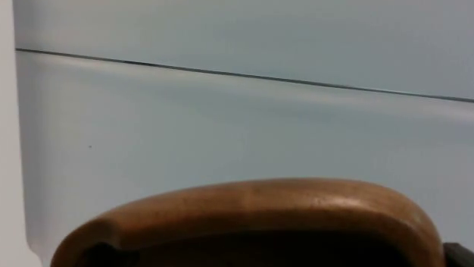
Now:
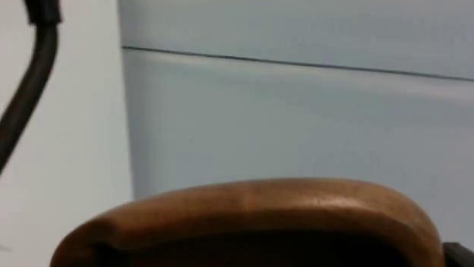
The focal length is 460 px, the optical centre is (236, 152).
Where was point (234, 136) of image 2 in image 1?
[133, 143]
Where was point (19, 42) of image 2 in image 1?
out of view
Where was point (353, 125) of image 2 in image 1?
[246, 133]
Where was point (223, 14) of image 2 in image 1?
[122, 21]
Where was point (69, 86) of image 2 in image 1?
out of view
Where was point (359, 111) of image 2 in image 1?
[251, 120]
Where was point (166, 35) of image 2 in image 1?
[63, 38]
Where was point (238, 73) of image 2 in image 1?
[138, 80]
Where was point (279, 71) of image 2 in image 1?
[177, 80]
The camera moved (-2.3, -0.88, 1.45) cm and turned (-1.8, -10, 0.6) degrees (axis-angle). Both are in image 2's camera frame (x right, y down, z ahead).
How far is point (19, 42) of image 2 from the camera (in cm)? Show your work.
In image 1: out of view, so can't triangulate
Estimated depth ≈ 42.6 cm
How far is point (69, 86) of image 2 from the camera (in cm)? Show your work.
In image 1: out of view, so can't triangulate
Estimated depth ≈ 49.1 cm
